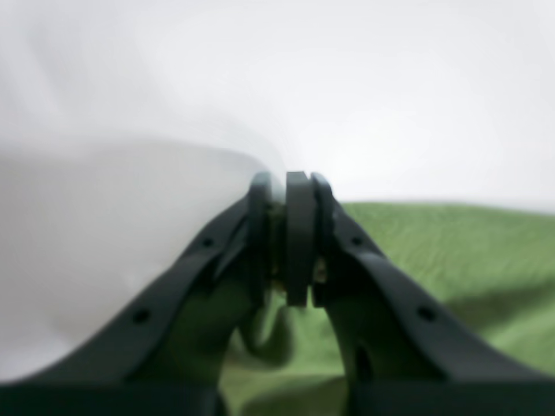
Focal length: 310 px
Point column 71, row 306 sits 12.8 centimetres from the camera.
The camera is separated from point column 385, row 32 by 15.0 centimetres.
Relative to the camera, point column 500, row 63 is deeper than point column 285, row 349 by 3.1 centimetres.
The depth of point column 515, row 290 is 15.6 centimetres.
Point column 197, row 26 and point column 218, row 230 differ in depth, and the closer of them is point column 218, row 230.
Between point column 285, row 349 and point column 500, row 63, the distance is 17.9 centimetres.
